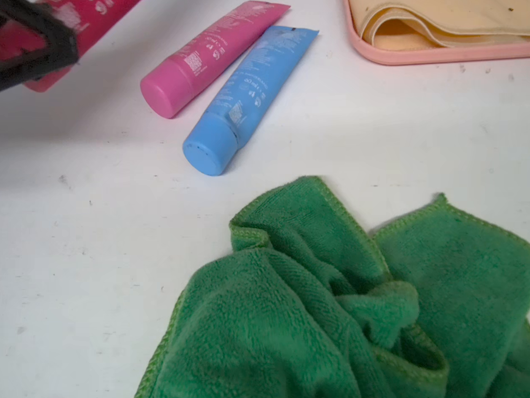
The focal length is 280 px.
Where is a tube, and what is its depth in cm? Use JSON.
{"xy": [187, 71], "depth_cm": 19.2}
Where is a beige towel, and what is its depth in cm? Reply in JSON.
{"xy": [406, 17], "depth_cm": 19.2}
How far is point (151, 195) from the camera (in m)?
0.182
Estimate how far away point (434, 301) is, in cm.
13.2
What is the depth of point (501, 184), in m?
0.169
